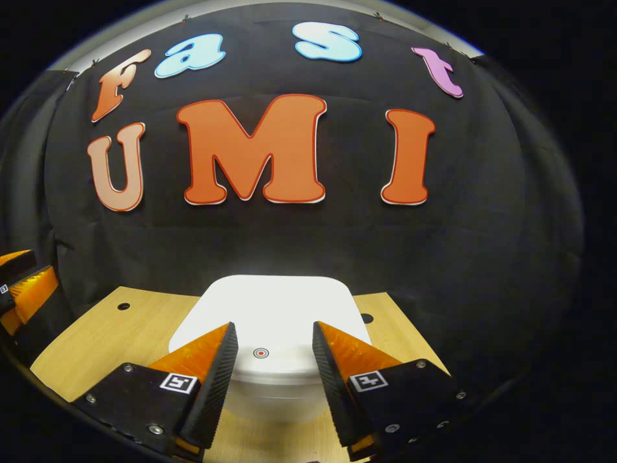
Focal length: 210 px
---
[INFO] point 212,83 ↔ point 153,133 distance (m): 0.211
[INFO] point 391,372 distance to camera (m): 0.069
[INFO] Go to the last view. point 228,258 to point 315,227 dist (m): 0.263
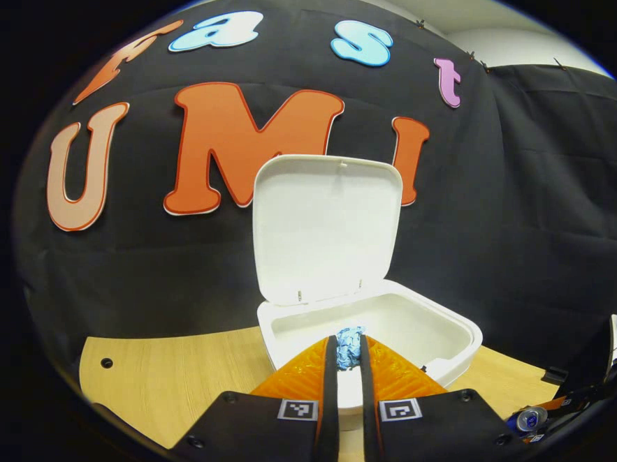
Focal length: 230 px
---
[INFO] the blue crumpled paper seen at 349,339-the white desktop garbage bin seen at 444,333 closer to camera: blue crumpled paper
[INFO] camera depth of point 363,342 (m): 0.123
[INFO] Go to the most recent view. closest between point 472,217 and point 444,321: point 444,321
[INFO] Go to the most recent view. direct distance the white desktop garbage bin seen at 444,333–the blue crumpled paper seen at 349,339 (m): 0.176
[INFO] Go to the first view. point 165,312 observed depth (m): 0.506
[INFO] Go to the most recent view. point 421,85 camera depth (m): 0.507
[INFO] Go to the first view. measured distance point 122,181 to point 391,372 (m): 0.707
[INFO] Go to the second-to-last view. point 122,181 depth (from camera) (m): 0.409
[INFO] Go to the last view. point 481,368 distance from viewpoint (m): 0.374
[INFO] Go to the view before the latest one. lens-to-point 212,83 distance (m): 0.338
